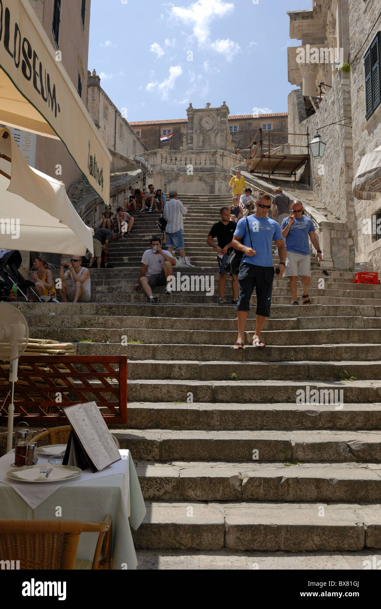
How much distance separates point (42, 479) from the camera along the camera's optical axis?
2.70 m

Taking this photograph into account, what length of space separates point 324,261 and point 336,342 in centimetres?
760

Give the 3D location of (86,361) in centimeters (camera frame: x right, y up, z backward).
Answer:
(-91, -50, -453)

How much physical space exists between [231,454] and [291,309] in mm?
3867

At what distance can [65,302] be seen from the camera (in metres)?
7.69

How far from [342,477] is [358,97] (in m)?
12.8

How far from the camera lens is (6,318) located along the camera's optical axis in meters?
3.67

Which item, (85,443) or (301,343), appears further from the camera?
(301,343)

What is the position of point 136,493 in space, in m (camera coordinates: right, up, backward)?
(-0.34, -1.20, -3.28)

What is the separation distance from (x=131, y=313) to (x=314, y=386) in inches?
129

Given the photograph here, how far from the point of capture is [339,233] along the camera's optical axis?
14.5 meters

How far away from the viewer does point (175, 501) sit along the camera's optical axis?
4121 millimetres

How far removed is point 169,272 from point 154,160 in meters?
23.6

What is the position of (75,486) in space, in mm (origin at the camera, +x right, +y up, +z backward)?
(-595, -937, -2670)

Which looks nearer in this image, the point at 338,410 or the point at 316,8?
the point at 338,410

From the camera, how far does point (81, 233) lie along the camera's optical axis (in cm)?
466

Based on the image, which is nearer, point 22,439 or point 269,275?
point 22,439

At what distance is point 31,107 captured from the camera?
381 cm

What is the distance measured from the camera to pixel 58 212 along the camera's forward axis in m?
3.97

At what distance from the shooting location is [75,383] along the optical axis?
551 cm

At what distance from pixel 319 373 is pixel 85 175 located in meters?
3.48
